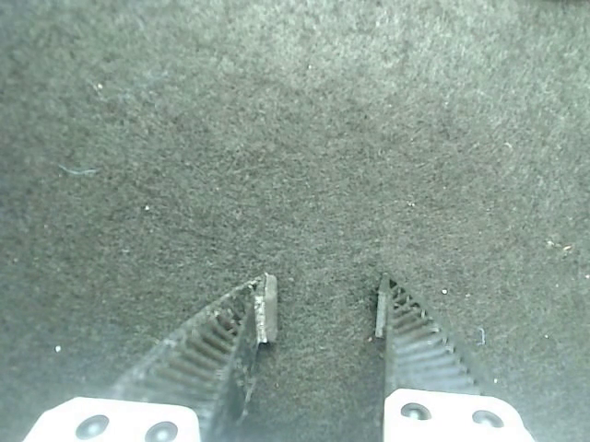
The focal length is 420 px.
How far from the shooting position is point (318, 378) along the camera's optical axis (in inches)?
5.59

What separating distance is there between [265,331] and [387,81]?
0.091m

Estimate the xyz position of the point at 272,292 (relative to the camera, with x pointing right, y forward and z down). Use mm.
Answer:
(-6, 135, 25)

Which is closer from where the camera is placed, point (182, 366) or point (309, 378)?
point (182, 366)

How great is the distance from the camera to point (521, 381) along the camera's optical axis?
0.144 m

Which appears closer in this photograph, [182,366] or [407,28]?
[182,366]

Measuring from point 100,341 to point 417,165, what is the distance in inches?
4.77

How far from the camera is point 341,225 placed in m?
0.141

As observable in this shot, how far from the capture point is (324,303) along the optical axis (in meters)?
0.142

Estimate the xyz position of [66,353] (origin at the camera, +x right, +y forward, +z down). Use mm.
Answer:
(-74, 138, 45)

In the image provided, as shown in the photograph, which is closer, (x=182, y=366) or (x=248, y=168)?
(x=182, y=366)

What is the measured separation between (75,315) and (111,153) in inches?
2.14

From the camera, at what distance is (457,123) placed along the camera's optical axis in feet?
0.468

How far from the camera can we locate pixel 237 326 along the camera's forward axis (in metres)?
0.116

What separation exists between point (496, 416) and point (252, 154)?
0.098 meters

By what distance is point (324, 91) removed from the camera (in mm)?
139

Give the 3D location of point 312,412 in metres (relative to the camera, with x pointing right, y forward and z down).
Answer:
(0.007, 0.142, 0.066)

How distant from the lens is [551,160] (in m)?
0.142

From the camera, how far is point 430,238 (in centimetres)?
14.3

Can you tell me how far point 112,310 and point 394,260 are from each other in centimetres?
9.6
